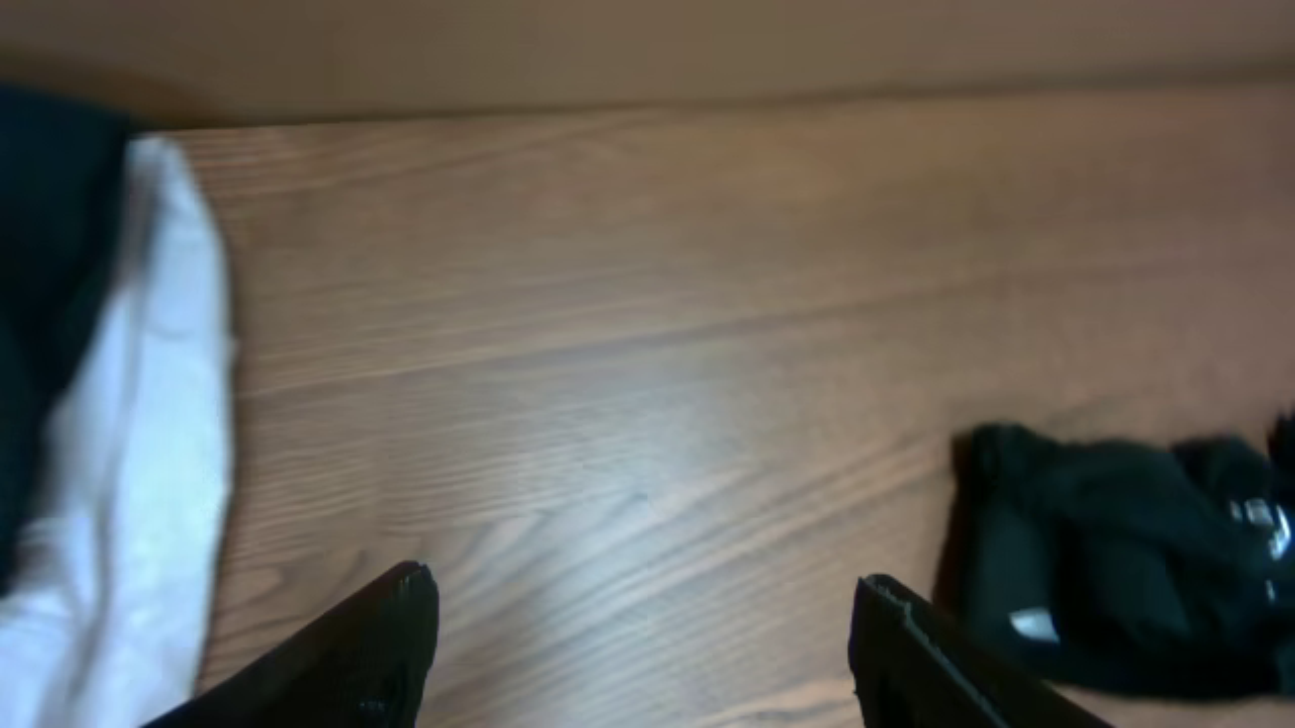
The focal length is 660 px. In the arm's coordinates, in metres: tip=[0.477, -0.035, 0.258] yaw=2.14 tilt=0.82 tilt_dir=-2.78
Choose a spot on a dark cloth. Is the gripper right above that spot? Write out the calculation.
Dark cloth: pixel (61, 134)
Where the gripper would land: (534, 597)
Offset right in the image ≈ -0.187 m
Offset up in the image ≈ 0.157 m
Image right, in the arm's axes = (cos(yaw), sin(yaw)) = (cos(2.14), sin(2.14)) = (-0.539, 0.842)
Image up, in the arm's axes = (-sin(yaw), cos(yaw)) = (-0.842, -0.539)
Move = offset right * image right + offset up * image up = -0.187 * (-0.539, 0.842) + 0.157 * (-0.842, -0.539) = (-0.031, -0.242) m
Goal = tip + move = (0.477, -0.035) + (-0.031, -0.242) = (0.446, -0.277) m
Distance to move = sqrt((-0.031)^2 + (-0.242)^2) = 0.244 m
Lined up (within 0.02 m)? 0.244 >= 0.02, so no
